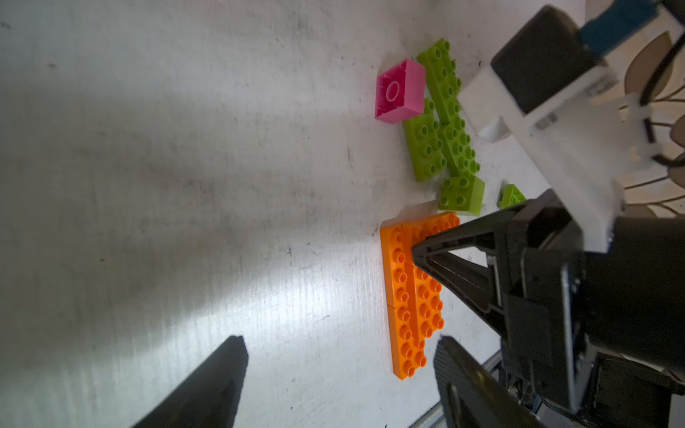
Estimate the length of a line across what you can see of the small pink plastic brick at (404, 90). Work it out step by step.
Physical size ~ 3.6 cm
Edges: (376, 89), (424, 92)
Apparent size = sqrt((424 - 376)**2 + (92 - 89)**2) = 48 px
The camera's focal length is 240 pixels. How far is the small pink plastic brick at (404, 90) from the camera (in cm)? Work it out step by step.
Distance = focal length * physical size / apparent size = 240 * 3.6 / 48 = 18.0 cm
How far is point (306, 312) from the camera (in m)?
0.164
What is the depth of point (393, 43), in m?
0.195
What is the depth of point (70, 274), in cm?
10.2
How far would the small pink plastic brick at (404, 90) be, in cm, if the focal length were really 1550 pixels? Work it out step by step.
Distance = focal length * physical size / apparent size = 1550 * 3.6 / 48 = 116.2 cm
